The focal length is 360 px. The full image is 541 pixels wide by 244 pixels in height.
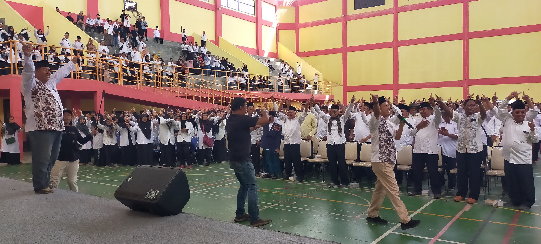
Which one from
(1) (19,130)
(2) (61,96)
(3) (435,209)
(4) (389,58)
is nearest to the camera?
(3) (435,209)

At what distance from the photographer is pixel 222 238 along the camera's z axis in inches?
139

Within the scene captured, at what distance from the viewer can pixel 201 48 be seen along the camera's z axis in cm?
2164

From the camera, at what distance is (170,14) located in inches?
885

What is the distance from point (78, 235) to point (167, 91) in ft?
42.7

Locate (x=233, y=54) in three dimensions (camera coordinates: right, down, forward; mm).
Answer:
(-2497, -4526, 24500)

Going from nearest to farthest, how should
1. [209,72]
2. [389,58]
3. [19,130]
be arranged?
[19,130], [209,72], [389,58]

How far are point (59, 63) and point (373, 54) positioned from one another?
19338 mm

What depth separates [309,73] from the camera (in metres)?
26.8

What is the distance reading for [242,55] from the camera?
24.1m

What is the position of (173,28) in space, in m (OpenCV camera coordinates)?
(-6.08, -5.85, 22.73)

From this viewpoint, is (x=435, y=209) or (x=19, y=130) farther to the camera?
(x=19, y=130)

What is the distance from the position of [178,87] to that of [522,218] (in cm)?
1354

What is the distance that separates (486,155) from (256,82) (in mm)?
15538

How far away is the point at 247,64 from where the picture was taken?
79.1 ft

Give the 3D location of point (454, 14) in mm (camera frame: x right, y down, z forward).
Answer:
(11311, -6605, 22328)

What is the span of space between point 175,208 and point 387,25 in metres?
23.4

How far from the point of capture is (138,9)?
21.0 m

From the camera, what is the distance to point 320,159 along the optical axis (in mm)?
8656

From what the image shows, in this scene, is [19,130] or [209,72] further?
[209,72]

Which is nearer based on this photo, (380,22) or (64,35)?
(64,35)

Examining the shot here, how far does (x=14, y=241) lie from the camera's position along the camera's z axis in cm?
331

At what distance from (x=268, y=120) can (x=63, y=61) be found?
1264cm
